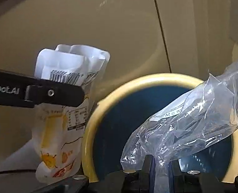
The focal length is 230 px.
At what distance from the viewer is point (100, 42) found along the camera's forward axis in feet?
1.27

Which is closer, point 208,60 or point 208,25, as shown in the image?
point 208,25

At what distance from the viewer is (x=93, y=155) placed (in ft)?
1.39

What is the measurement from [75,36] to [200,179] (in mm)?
320

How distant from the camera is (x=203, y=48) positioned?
438 mm

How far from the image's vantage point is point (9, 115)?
417mm

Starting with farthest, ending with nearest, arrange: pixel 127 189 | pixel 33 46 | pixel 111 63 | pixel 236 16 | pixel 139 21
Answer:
pixel 111 63 → pixel 139 21 → pixel 33 46 → pixel 236 16 → pixel 127 189

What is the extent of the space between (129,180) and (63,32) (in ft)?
0.98

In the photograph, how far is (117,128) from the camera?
49.6 cm

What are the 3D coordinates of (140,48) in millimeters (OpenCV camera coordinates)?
(39, -89, 427)

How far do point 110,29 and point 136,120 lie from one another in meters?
0.23

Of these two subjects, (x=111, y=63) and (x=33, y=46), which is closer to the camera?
(x=33, y=46)

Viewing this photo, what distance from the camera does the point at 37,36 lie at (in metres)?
0.33

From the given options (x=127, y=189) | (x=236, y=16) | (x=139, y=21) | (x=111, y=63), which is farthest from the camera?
(x=111, y=63)

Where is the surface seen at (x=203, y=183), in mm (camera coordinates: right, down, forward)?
(32, 34, 81)

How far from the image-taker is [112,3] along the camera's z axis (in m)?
0.34

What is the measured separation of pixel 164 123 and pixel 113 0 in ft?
0.83

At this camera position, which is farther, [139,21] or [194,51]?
[194,51]

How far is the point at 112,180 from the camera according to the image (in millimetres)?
88

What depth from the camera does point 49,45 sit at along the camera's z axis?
353mm

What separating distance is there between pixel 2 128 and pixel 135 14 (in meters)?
0.33

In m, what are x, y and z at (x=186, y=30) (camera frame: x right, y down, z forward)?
(0.126, -0.129, 0.426)
